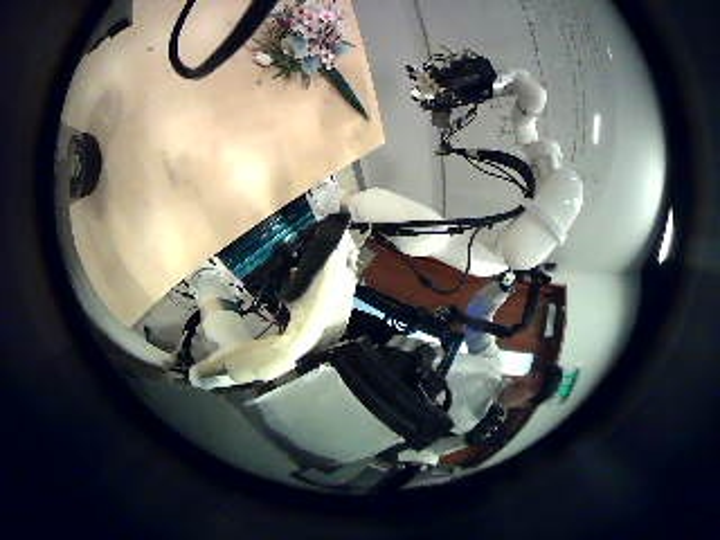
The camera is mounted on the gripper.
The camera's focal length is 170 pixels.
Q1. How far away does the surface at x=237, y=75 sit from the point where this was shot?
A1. Approximately 0.297 meters.

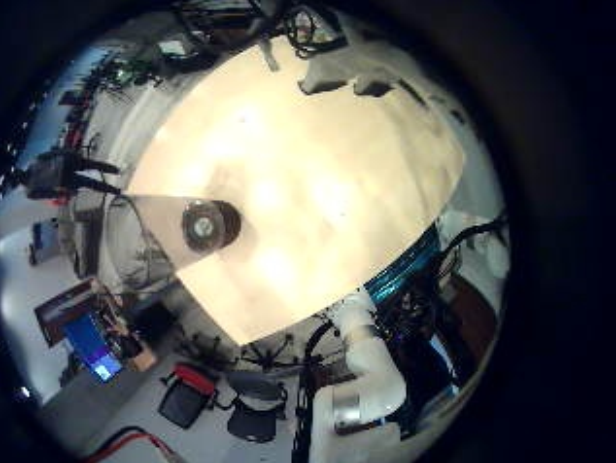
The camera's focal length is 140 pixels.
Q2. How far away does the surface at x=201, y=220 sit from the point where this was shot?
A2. Approximately 0.169 meters.

